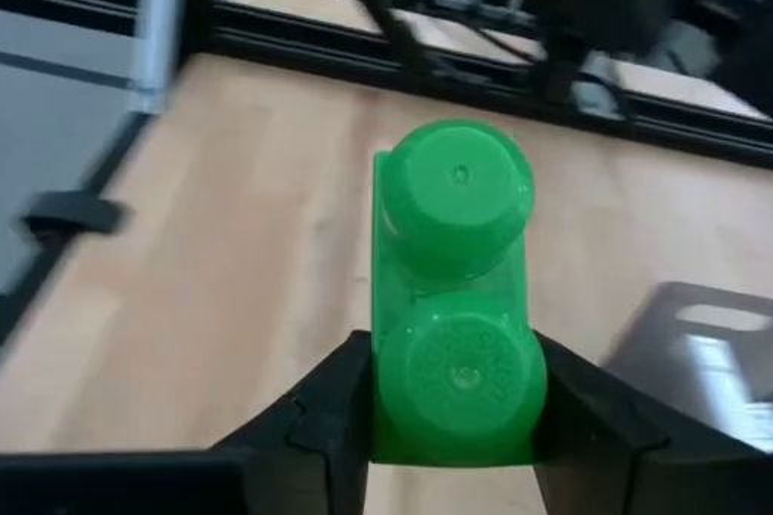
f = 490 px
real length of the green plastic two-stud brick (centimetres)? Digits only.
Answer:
5.6
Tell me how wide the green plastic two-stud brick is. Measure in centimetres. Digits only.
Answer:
2.8
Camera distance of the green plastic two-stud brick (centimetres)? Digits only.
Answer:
7.7
